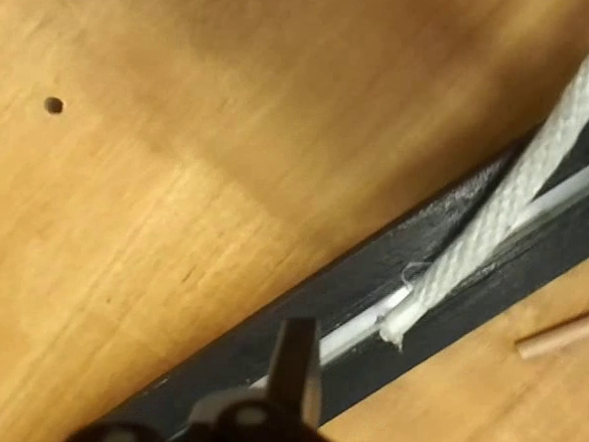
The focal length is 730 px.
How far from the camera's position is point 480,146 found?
1.269 ft

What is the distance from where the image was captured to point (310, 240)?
0.41 metres

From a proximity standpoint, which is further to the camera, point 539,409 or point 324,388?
point 539,409

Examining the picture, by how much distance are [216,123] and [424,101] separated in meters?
0.11

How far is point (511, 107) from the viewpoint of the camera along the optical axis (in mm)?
380

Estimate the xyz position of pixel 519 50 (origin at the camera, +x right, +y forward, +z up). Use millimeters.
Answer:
(117, 373, 89)

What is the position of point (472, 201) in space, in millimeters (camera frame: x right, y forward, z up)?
(84, 338, 10)

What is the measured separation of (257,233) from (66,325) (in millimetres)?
124

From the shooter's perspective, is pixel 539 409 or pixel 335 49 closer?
pixel 335 49

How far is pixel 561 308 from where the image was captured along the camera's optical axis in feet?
1.32

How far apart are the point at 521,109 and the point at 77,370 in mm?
294

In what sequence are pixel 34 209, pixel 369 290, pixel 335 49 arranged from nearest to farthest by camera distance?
pixel 369 290 < pixel 335 49 < pixel 34 209

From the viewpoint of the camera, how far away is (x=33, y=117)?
40.5 centimetres

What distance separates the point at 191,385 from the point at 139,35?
17.9cm

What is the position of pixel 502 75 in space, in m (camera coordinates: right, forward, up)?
(0.109, 0.377, 0.076)

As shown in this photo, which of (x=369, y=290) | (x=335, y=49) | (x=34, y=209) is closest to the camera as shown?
(x=369, y=290)

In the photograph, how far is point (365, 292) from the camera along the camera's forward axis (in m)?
0.35

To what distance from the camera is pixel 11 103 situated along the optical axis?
0.40 m

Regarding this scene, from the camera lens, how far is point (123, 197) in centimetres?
41.1

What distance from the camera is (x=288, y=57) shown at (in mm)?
385

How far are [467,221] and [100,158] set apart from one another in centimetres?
19.8

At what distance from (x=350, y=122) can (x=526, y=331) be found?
0.517ft
